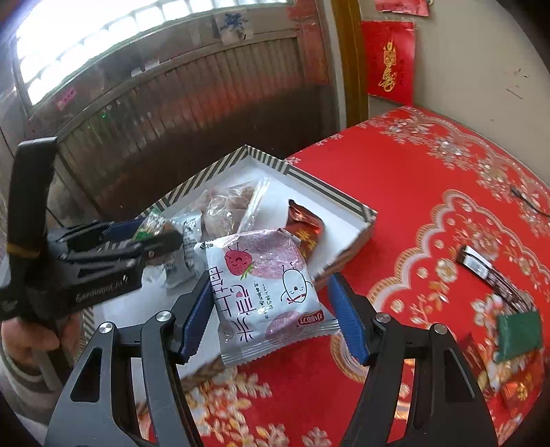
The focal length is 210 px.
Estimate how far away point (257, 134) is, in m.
0.498
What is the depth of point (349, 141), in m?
0.331
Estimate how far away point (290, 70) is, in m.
0.434
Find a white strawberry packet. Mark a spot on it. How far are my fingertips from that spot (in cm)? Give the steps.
Where the fingertips would meet: at (274, 283), depth ≈ 12.9 cm
White strawberry packet: at (268, 306), depth ≈ 9.7 cm
Forward = object depth - fingertip depth = 9.7 - 12.9 = -3.2 cm
Right of the fingertips ≈ -0.3 cm
Down from the fingertips ≈ 0.3 cm
Distance = √(forward² + right² + down²) = √((-3.2)² + (-0.3)² + 0.3²) = 3.2 cm
